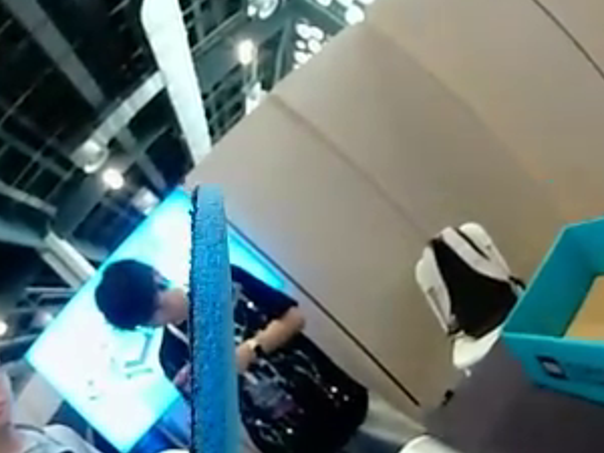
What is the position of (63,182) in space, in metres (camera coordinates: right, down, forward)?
(-4.078, -0.986, 6.635)

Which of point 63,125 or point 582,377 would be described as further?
point 63,125

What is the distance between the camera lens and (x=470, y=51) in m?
2.075

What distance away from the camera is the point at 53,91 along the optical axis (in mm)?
5602

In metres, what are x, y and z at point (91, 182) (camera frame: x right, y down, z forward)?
(-3.531, -0.920, 6.693)

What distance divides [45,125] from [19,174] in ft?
3.073

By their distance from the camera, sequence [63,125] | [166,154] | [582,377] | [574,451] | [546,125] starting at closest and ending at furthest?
1. [574,451]
2. [582,377]
3. [546,125]
4. [63,125]
5. [166,154]

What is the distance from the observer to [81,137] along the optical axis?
20.093 feet

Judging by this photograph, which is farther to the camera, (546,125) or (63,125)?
(63,125)

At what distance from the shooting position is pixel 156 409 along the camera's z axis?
63.09 inches

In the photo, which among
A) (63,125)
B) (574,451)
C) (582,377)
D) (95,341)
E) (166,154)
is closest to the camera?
(574,451)

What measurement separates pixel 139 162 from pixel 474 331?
6523mm

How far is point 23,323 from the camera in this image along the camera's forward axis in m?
6.134

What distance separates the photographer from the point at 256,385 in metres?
1.213

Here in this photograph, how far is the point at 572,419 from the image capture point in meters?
0.545

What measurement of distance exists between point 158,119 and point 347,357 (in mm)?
6033

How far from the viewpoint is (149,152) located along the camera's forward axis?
707.2 centimetres

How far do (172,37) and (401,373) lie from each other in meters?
5.334

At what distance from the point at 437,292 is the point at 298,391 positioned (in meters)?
0.921

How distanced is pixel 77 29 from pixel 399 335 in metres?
5.681

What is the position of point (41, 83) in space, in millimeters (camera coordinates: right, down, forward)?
(-3666, -2413, 5281)

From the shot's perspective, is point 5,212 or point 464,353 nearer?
point 464,353

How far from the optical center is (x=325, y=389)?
4.151 feet
